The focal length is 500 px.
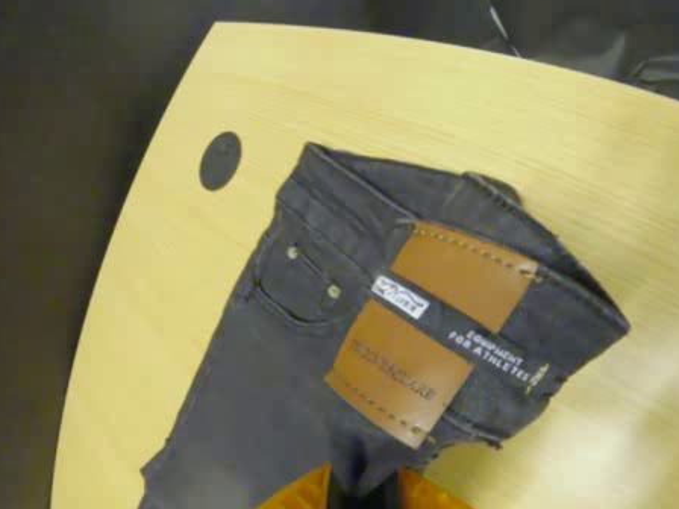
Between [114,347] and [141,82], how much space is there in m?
0.324

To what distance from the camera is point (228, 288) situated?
370 millimetres

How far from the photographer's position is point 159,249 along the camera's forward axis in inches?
17.44

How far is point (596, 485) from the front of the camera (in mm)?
184

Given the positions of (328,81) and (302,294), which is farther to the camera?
(328,81)

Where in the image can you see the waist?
[449, 314]

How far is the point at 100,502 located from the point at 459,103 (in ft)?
2.032

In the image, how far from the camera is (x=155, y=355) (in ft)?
1.390

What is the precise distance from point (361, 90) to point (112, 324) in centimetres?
38.0

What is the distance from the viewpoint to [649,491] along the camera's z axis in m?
0.166

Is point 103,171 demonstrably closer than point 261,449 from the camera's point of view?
No

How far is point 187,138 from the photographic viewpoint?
0.448 metres

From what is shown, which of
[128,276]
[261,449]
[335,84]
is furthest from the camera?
[128,276]

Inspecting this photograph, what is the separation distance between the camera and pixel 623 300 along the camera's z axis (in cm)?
19.5

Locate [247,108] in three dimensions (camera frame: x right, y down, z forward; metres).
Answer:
(-0.079, -0.142, 0.395)

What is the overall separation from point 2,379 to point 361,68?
56.2 cm

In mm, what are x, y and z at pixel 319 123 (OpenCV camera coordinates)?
(-15, -107, 338)

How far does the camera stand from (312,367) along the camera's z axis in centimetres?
27.5
